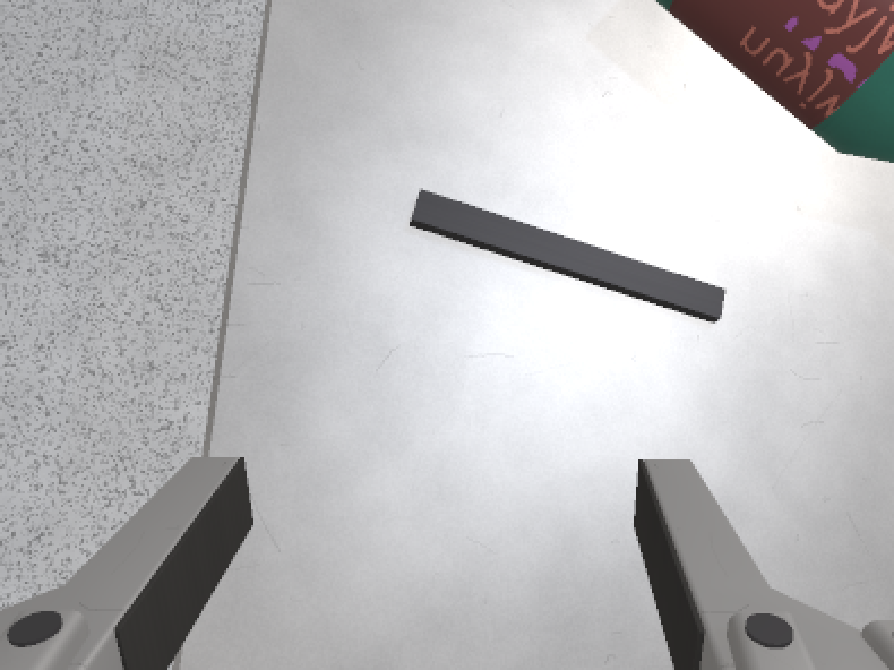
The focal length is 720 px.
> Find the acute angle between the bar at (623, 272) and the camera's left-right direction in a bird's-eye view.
15 deg
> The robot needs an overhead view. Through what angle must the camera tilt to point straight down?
19 deg
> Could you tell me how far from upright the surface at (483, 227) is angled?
89 deg
